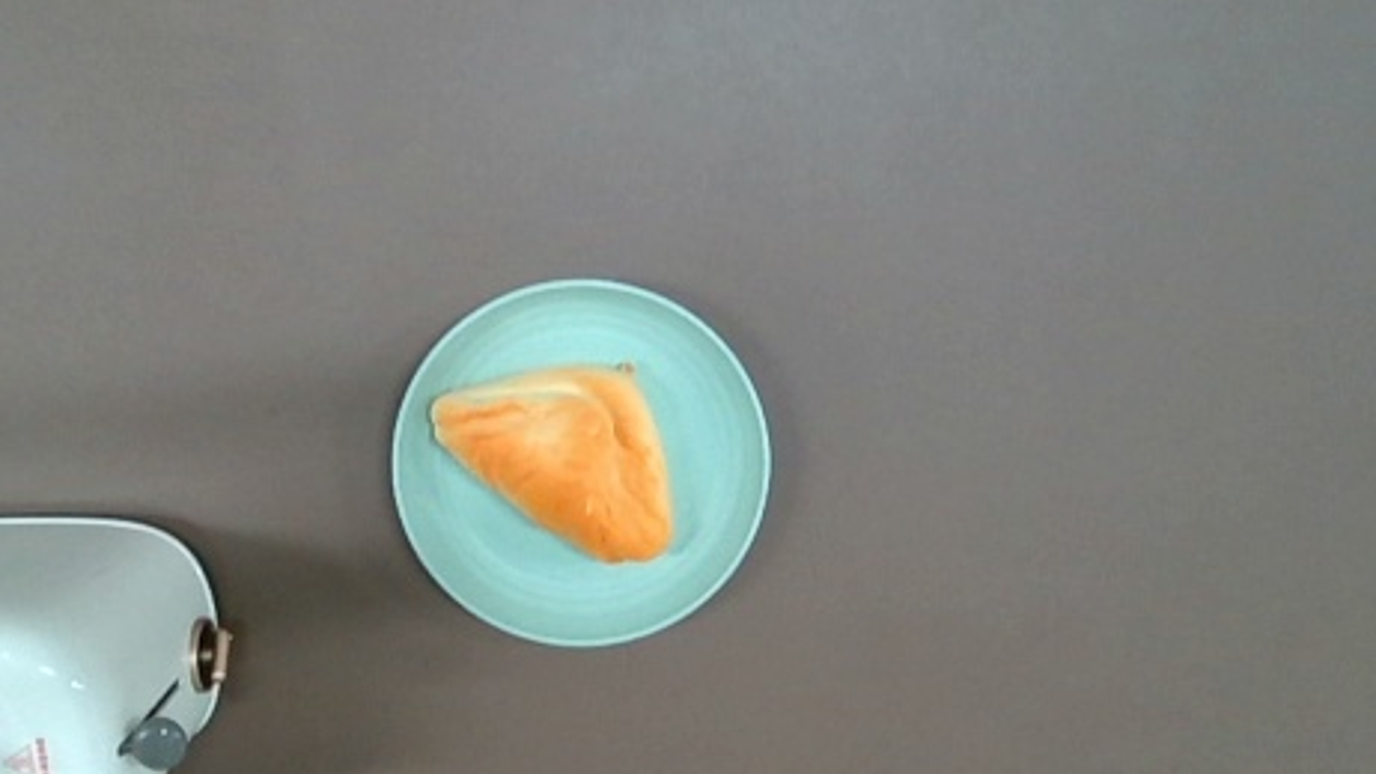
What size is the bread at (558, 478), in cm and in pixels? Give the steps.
True size ~ 9.2 cm
Endpoints: (533, 374), (575, 545)
Size in the image = sqrt((575 - 533)**2 + (545 - 374)**2) = 176 px
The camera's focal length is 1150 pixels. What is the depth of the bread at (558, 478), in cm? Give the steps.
Depth = focal length * true size / size in the image = 1150 * 9.2 / 176 = 60.1 cm
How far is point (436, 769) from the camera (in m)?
0.667
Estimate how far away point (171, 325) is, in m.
0.613
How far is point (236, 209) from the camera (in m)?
0.602
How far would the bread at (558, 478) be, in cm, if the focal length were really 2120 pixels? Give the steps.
Depth = focal length * true size / size in the image = 2120 * 9.2 / 176 = 110.8 cm
